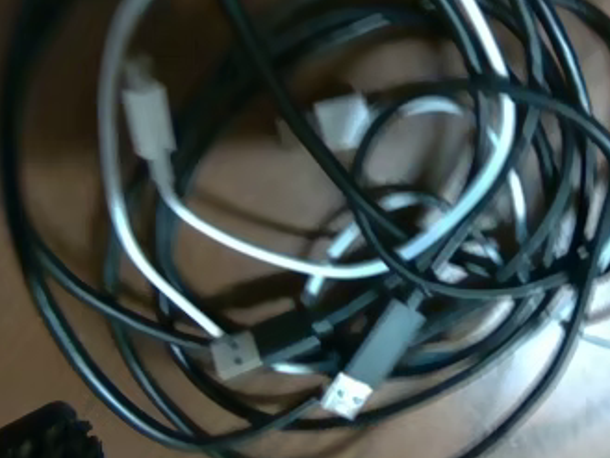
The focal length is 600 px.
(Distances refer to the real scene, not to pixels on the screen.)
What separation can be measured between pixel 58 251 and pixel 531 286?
0.462ft

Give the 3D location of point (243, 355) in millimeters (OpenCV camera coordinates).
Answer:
(-17, 36, 176)

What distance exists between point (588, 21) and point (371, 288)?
0.100 m

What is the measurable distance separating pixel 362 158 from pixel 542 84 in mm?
54

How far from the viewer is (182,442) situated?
193 mm

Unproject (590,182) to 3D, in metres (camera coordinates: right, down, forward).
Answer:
(0.082, -0.013, 0.163)

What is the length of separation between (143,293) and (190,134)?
0.178 ft

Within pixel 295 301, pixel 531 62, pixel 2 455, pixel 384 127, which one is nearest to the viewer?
pixel 2 455

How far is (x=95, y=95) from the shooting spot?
0.583ft

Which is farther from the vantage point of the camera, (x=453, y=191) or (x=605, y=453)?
(x=605, y=453)

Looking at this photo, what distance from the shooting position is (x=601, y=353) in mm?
199

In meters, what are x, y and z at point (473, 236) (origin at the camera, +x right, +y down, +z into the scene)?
(0.052, 0.002, 0.181)

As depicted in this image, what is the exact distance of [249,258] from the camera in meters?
0.191

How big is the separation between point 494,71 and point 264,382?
12.3cm

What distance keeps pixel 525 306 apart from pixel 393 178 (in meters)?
0.057

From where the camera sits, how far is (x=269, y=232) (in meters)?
0.188

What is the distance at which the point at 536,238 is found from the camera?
0.546ft

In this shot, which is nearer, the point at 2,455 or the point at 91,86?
the point at 2,455

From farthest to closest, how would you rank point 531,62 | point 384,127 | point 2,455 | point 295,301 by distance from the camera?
point 295,301 → point 384,127 → point 531,62 → point 2,455

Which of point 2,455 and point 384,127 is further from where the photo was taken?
point 384,127

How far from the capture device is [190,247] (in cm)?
19.0

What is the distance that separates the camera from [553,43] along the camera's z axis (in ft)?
0.477

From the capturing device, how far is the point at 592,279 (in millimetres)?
166
